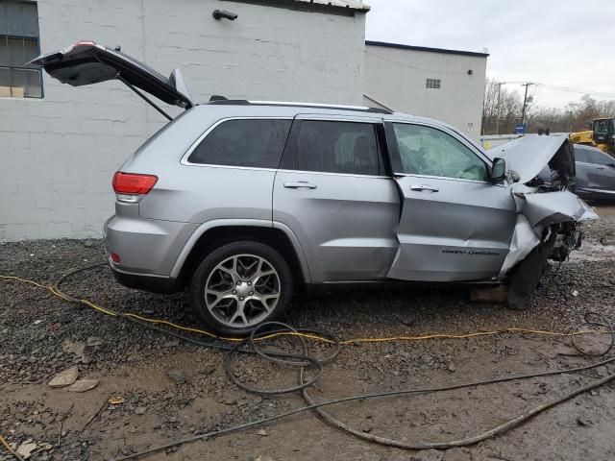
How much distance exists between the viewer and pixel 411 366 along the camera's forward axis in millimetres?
3648

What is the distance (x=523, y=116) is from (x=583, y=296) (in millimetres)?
58984

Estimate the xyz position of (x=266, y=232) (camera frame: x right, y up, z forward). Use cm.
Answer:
(-33, -2, 388)

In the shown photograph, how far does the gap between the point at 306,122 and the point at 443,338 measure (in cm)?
218

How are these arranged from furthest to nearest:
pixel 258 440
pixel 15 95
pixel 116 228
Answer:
pixel 15 95 > pixel 116 228 > pixel 258 440

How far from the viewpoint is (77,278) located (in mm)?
5426

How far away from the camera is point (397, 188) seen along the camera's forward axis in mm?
4059

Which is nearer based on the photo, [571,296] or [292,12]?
[571,296]

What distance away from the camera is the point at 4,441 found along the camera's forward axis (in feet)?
8.68

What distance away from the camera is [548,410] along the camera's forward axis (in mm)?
3082

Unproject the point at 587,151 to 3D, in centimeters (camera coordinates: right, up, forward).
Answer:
(770, 218, 1325)

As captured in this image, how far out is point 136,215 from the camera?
3.64 m

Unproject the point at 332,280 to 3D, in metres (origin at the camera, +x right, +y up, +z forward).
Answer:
(0.21, -0.42, 4.03)

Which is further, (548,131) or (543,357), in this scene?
(548,131)

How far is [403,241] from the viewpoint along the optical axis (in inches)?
159

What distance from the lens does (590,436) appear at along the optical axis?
2.81 meters

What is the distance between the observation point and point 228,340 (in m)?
3.88

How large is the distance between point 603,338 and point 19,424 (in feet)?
14.7

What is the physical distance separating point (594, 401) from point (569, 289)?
8.06ft

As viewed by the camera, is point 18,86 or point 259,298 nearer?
point 259,298

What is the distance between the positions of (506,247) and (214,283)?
103 inches

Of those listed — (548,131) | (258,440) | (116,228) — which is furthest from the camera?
(548,131)

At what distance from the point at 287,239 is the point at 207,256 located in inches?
25.6
